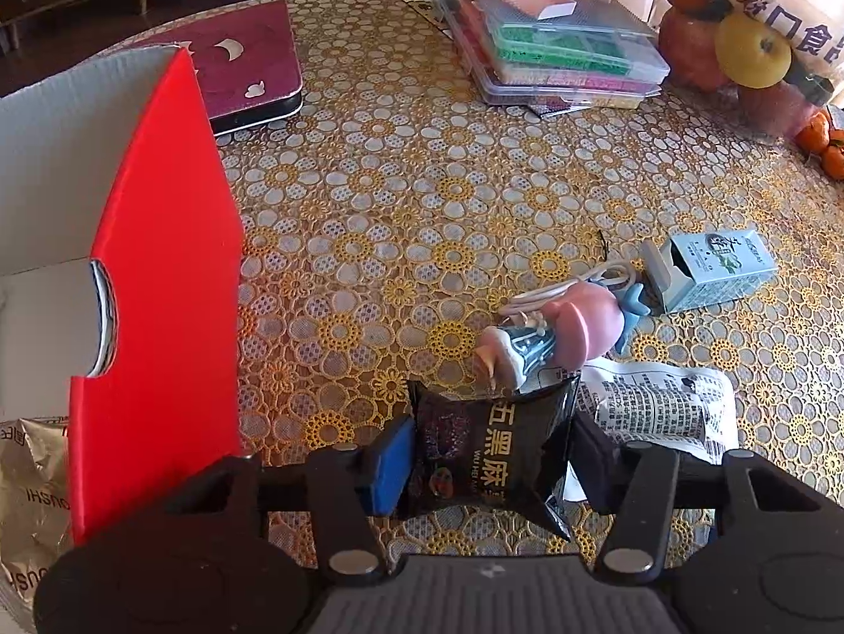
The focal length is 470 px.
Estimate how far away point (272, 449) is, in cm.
16.4
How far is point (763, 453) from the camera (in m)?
0.208
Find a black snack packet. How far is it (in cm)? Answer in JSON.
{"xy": [497, 452], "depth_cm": 12.5}
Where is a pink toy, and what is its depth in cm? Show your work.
Position in the image: (587, 320)
Endpoints: (555, 339), (617, 301)
Size in the image = sqrt((617 - 555)**2 + (339 - 301)**2) = 73 px
True size ~ 2.9 cm
Distance = focal length * true size / size in the image = 470 * 2.9 / 73 = 18.7 cm
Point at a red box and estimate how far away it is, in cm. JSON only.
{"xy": [119, 229], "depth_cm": 8.2}
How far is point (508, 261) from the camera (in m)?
0.232
